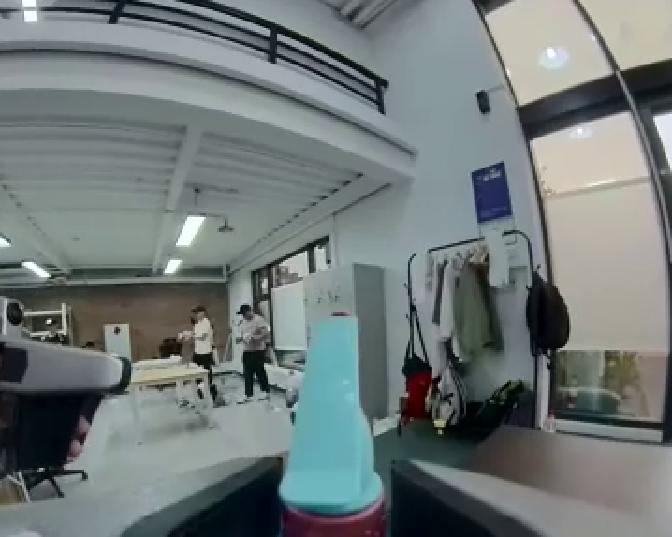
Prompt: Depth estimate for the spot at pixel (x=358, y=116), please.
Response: ~7.2ft

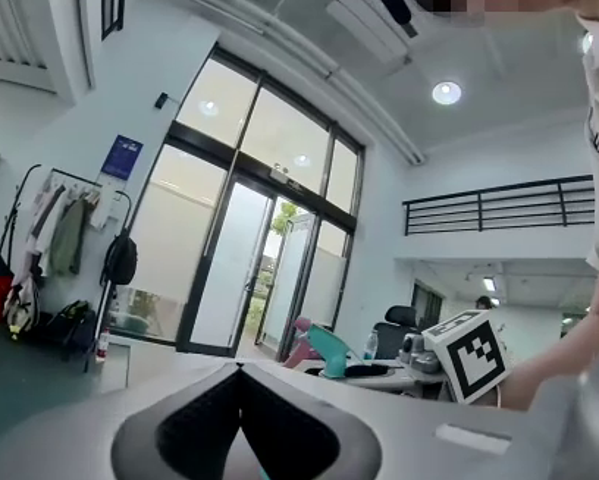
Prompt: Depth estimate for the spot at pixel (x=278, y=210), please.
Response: ~10.9ft

